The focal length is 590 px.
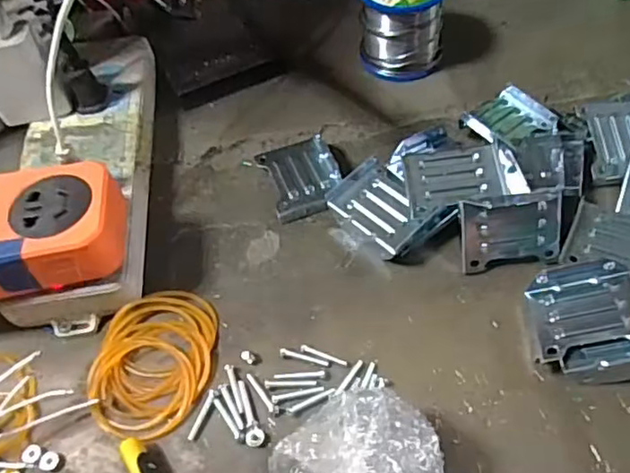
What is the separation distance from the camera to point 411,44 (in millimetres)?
442

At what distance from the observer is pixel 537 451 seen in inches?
10.99

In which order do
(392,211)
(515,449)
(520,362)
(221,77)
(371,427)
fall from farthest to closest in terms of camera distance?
(221,77) > (392,211) > (520,362) > (515,449) > (371,427)

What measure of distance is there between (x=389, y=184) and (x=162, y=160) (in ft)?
0.535

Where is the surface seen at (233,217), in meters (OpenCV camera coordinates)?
(-0.052, -0.012, 0.389)

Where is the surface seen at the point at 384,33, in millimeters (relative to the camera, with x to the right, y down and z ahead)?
(52, -151, 442)

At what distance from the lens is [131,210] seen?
363 millimetres

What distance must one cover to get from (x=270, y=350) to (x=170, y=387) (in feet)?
0.183

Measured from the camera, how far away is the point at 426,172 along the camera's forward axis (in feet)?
1.172

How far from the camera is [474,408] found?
297mm

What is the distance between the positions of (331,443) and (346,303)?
10.6cm

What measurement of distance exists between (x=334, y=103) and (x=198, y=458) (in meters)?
0.269

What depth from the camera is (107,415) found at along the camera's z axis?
315mm

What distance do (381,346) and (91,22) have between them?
15.25 inches

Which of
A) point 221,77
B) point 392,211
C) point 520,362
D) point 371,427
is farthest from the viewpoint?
point 221,77

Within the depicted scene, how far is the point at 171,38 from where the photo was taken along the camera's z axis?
0.480 m

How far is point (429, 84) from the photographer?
0.450 m

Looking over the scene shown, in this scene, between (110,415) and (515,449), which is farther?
(110,415)

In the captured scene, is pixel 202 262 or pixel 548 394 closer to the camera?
pixel 548 394

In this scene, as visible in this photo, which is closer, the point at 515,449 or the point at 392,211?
the point at 515,449

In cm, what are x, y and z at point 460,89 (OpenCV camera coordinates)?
(11.0, -11.2, 44.3)

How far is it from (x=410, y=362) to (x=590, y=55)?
303 millimetres

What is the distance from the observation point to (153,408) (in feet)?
1.023
